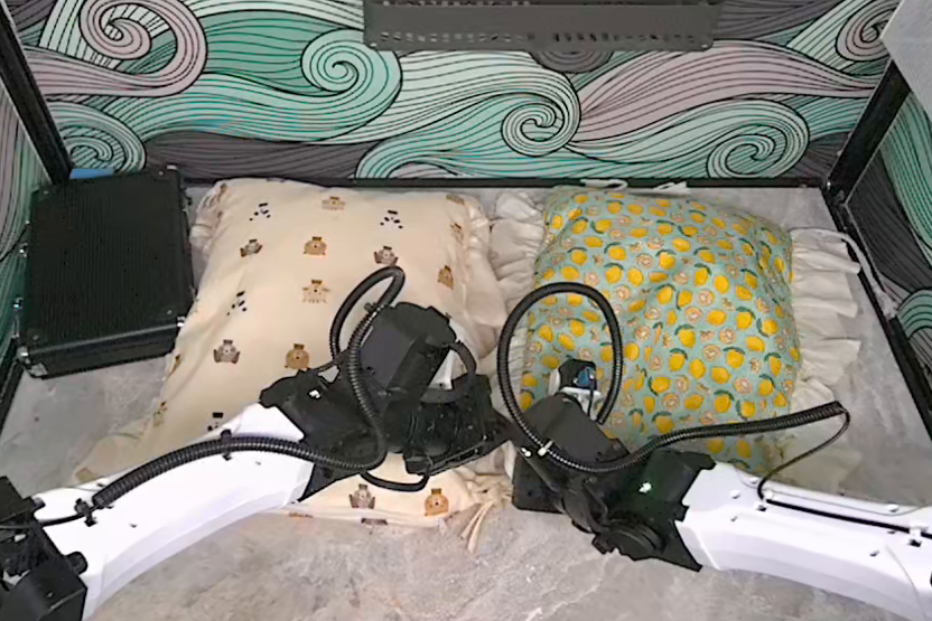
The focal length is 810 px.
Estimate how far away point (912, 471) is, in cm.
94.6
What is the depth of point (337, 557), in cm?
87.7
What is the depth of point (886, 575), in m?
0.47
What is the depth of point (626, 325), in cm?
96.8
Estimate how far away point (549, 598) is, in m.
0.85
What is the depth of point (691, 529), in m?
0.58
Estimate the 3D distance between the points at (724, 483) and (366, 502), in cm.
40.7
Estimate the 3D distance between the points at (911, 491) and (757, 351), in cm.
22.8
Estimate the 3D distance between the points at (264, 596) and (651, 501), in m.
0.45
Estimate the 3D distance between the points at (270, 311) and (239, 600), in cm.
30.6
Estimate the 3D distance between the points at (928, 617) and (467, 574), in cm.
48.1
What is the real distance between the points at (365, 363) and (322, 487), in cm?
9.9
